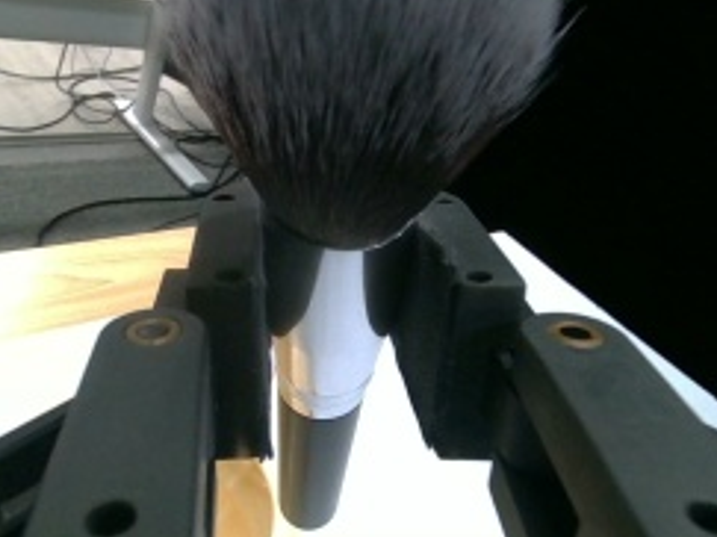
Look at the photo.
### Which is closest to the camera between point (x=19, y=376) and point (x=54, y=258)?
point (x=19, y=376)

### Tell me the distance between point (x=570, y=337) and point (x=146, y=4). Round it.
208 cm

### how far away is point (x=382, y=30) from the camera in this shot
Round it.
7 cm

